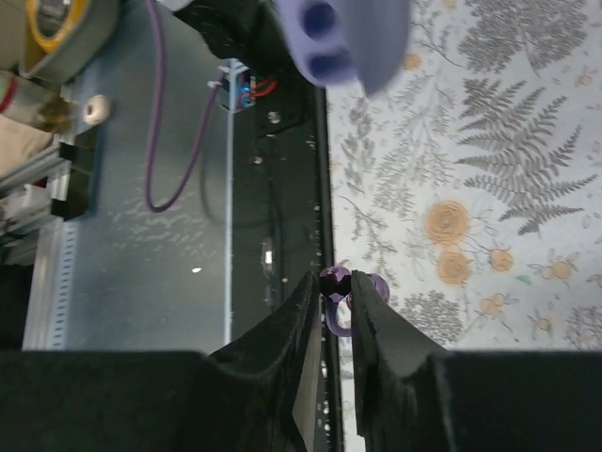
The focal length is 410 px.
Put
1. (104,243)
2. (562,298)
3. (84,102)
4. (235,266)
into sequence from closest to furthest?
(562,298)
(235,266)
(104,243)
(84,102)

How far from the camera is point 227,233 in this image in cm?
49.7

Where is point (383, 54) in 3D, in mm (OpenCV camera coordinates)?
(25, -51, 120)

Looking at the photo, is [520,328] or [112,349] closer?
[520,328]

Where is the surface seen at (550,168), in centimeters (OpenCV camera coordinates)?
(20.2, -4.7, 31.0)

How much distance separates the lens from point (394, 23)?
11.5 cm

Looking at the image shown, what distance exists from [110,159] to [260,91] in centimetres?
31.9

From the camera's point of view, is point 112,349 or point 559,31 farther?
point 112,349

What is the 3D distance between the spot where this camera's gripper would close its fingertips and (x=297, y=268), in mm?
283

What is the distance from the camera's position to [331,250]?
413mm

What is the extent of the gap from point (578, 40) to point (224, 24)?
0.32 m

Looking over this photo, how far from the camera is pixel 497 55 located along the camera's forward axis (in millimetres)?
357

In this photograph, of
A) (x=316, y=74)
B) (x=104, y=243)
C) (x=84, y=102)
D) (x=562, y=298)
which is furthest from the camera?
(x=84, y=102)

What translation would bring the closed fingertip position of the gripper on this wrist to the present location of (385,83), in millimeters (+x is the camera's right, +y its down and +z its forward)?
(14, -65, -21)

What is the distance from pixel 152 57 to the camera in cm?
69.1

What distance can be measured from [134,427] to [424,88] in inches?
16.28

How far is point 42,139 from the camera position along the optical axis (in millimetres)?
1205

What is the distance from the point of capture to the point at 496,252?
32.0cm

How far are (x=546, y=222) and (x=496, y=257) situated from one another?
0.05 metres

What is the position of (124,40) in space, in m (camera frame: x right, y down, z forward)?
(-0.312, -0.330, 0.757)

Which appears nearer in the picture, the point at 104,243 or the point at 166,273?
the point at 166,273

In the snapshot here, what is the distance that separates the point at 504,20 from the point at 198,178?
0.40 m

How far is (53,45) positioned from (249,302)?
65.5 cm

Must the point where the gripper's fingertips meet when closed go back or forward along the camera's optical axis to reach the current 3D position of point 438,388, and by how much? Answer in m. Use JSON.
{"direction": "back", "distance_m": 0.116}

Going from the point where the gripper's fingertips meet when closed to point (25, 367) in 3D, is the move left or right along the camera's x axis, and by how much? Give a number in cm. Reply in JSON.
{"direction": "left", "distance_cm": 3.6}

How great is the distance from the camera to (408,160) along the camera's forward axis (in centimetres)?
38.4

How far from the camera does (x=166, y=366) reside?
0.111 feet
